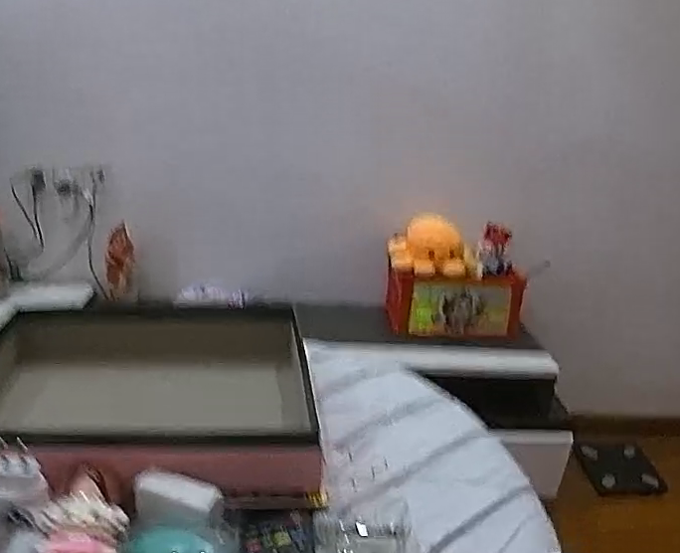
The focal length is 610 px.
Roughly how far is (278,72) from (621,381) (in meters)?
1.382

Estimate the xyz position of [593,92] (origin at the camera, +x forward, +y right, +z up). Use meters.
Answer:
(1.565, 0.708, 0.531)

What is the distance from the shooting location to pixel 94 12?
140.0 centimetres

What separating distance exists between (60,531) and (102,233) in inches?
55.79

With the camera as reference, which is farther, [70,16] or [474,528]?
[70,16]

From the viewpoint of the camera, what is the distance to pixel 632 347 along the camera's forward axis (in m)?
1.790

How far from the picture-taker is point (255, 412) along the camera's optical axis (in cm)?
49.2

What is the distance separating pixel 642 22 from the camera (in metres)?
1.515

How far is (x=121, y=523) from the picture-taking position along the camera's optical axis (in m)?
0.281

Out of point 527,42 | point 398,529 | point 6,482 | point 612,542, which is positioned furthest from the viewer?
point 527,42

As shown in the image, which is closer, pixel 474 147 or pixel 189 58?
pixel 189 58

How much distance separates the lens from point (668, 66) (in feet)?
5.094

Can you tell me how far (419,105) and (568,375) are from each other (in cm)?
92.1

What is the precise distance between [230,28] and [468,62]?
0.609m

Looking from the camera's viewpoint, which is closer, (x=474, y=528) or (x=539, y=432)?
(x=474, y=528)

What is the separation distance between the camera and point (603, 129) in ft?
5.244

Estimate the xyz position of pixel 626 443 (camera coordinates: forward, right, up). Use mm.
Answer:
(1801, 953, -500)

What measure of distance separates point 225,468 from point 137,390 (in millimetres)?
184

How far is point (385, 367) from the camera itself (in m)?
0.590

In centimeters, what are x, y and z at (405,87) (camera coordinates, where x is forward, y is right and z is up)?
(153.4, 17.4, 49.2)

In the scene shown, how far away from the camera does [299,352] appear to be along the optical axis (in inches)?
19.48

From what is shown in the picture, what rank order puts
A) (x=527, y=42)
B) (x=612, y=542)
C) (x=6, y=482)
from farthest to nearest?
(x=527, y=42) → (x=612, y=542) → (x=6, y=482)

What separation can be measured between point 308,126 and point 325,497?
1290mm
